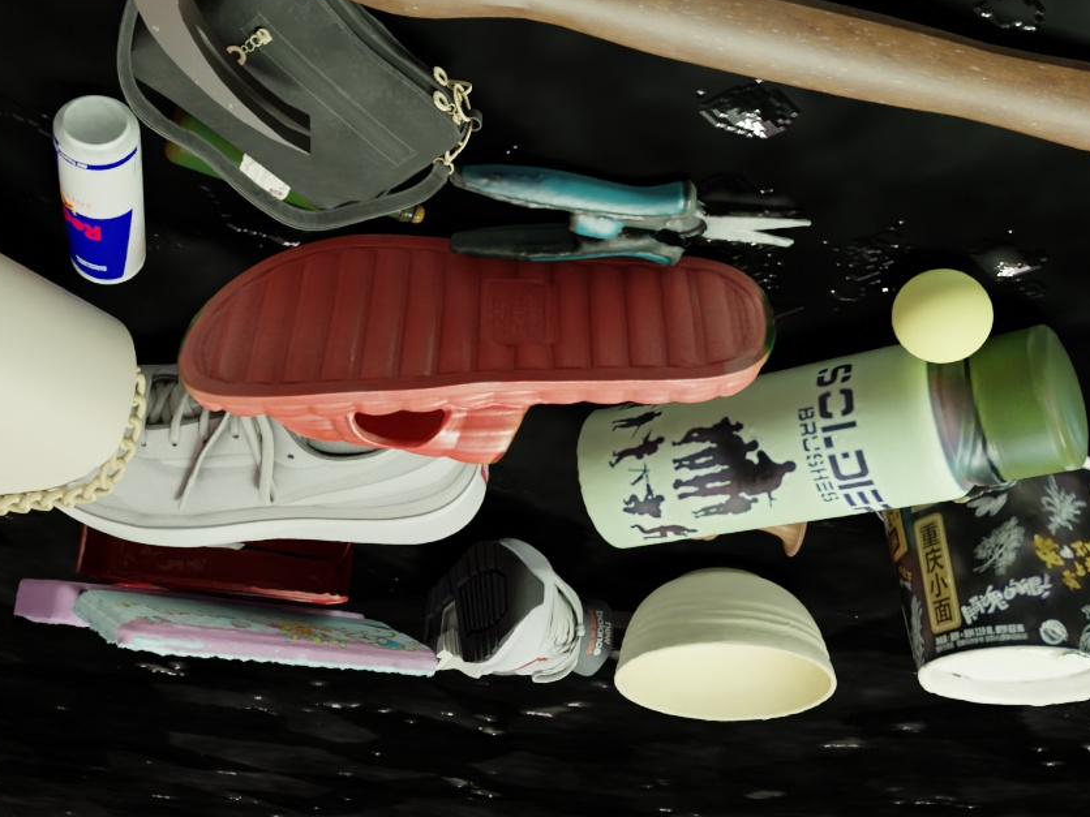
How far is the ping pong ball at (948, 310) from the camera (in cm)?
51.0
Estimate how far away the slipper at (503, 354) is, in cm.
51.7
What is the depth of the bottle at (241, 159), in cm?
47.8
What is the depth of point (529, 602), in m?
0.824
